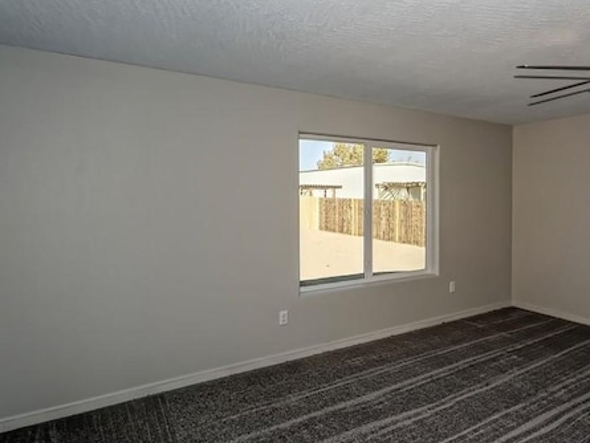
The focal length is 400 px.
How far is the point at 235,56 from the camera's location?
9.07 ft

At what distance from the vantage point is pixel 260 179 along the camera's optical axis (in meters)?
3.44

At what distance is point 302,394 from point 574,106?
3891mm

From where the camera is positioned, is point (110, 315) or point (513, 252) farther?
point (513, 252)

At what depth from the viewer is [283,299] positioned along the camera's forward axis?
357cm

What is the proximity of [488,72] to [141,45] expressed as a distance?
7.93ft

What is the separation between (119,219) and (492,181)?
4.22m

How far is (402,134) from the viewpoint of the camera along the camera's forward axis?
13.7ft

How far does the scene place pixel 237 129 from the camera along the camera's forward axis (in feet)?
10.9

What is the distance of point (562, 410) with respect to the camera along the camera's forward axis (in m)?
2.50

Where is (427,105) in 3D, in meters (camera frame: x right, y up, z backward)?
(1.37, 1.19, -4.03)

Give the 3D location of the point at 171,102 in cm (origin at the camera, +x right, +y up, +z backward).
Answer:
(-89, 87, -310)

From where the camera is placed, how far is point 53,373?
2.78 m

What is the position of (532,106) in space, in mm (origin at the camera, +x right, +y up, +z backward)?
(2446, 1181, -3919)

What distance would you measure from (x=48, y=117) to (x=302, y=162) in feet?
6.21

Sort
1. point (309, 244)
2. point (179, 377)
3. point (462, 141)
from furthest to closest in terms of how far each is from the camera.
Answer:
point (462, 141) → point (309, 244) → point (179, 377)

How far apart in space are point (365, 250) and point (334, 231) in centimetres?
41

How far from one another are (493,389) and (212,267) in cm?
235

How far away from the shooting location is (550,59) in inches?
103

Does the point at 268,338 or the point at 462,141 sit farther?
the point at 462,141

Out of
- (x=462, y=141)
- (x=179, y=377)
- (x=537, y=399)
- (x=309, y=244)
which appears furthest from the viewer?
(x=462, y=141)

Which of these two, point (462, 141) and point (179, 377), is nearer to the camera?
point (179, 377)

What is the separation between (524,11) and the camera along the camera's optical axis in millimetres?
1965
